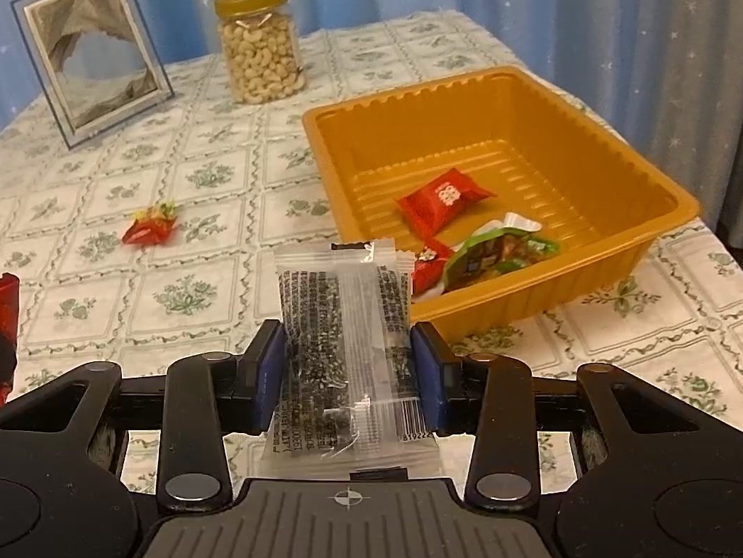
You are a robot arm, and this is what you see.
Query: Should the green packet near 496,252 go down or up in the frame in order to reach the orange tray near 551,165?
Options: up | down
Result: up
Query: With the gripper fingers opening to 0.02 m, is the red foil snack packet near 453,191 narrow enough to fit between them?
Options: No | Yes
Result: No
Query: For the orange tray near 551,165 to end up horizontally centred in the image, which way sideways does it need to move?
Options: right | left
Result: left
Query: How far should the green packet near 496,252 move left/right, up/down and forward/back, in the camera's frame, to reach where the red foil snack packet near 453,191 is?
Options: left: 0.019 m, then down: 0.042 m, then forward: 0.056 m | left: 0.019 m, then up: 0.042 m, then forward: 0.056 m
Result: left: 0.019 m, then up: 0.042 m, then forward: 0.056 m
